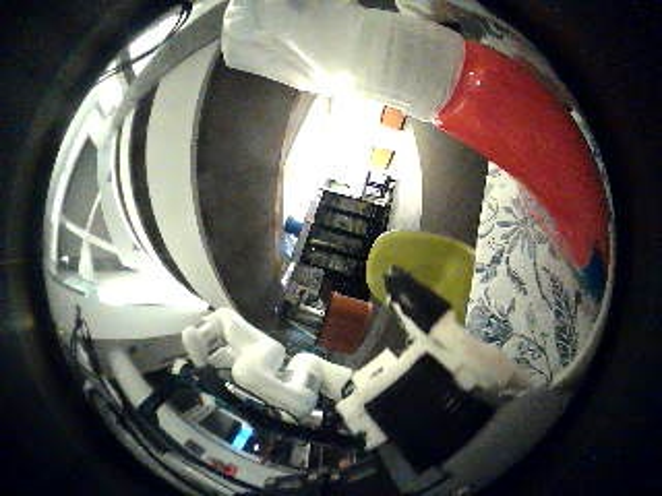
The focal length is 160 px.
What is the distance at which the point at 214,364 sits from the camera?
29.6 cm

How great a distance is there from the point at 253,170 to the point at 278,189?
0.827m

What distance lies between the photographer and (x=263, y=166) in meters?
2.063

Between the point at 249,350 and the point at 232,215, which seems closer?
the point at 249,350

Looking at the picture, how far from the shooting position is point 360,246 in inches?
152.47

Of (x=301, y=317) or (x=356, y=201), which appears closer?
(x=356, y=201)

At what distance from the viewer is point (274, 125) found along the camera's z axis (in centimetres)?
182.5

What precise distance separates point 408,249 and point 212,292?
3146 mm

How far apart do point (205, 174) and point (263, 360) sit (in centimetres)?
171.3

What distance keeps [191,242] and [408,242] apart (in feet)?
7.563

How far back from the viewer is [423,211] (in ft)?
6.938

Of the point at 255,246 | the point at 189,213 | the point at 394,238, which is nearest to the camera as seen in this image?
the point at 394,238

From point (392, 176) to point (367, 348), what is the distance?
4.138m

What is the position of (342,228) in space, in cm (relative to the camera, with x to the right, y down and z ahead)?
(31.6, -40.2, 388.4)

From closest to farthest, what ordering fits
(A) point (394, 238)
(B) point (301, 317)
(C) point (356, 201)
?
(A) point (394, 238), (C) point (356, 201), (B) point (301, 317)

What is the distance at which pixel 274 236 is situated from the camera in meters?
3.209

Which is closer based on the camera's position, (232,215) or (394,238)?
(394,238)

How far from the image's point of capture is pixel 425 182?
229.2cm

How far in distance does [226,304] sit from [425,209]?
12.367 ft

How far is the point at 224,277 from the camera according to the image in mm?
2059

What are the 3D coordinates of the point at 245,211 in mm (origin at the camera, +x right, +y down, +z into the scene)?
(-1222, -474, 2084)

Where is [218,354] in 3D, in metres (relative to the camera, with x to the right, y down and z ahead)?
(-0.337, 0.334, 0.346)

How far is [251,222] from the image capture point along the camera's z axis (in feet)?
7.578
